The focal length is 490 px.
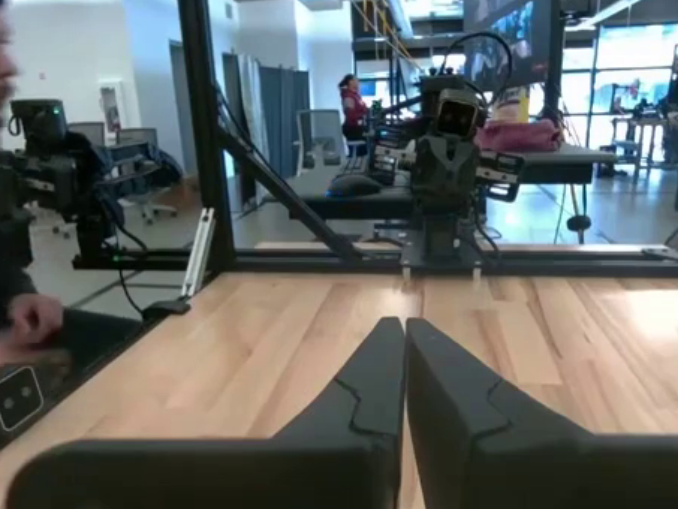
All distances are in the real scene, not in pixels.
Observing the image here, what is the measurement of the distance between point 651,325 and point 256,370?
1.494 feet

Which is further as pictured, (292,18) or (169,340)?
(292,18)

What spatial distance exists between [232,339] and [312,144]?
4.732 metres

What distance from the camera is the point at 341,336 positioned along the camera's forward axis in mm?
567

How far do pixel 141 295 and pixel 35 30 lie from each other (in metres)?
5.208

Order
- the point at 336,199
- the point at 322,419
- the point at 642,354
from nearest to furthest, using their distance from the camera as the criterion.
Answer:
the point at 322,419, the point at 642,354, the point at 336,199

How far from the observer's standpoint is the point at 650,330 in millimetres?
538

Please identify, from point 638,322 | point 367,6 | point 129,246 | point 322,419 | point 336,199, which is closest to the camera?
point 322,419

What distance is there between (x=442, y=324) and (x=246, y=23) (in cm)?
519.8

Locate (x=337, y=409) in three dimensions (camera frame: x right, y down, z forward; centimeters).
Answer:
(0.0, 2.1, 6.4)

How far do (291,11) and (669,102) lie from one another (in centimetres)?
381.2

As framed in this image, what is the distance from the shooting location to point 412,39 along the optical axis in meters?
4.678

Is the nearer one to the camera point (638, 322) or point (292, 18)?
point (638, 322)

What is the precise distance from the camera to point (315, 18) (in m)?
4.991

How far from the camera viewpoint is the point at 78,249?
88.5 cm

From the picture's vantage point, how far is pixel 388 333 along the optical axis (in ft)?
0.314

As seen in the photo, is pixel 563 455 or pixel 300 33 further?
pixel 300 33

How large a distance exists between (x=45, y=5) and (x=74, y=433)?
218.96 inches

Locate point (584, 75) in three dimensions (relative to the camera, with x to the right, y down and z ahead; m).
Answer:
(2.364, -1.720, 4.545)

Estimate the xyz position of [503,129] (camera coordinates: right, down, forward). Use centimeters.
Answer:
(38.5, -29.1, 111.5)

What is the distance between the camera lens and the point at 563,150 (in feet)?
3.580

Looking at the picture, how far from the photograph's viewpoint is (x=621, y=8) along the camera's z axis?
4.363 metres

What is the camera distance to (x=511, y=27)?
109.7cm
